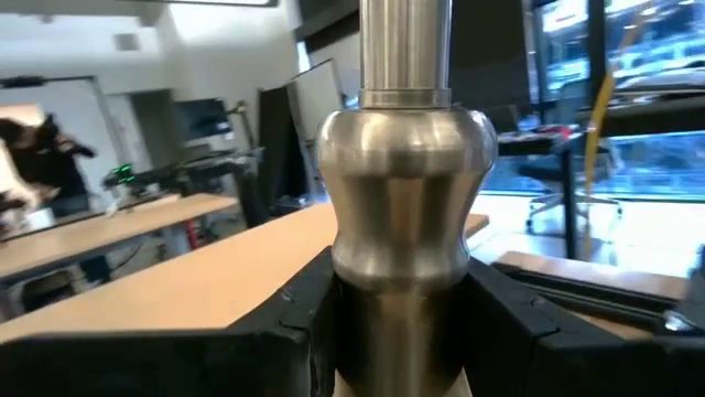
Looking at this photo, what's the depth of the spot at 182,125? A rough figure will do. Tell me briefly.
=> Roughly 8 feet.
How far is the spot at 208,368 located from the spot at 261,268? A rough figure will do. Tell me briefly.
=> About 3 feet, straight-line.
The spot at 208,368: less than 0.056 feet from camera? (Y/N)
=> N.
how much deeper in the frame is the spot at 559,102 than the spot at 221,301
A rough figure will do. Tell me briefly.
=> I'd say 6 feet.
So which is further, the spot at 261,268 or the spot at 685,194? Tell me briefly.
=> The spot at 685,194, by depth.
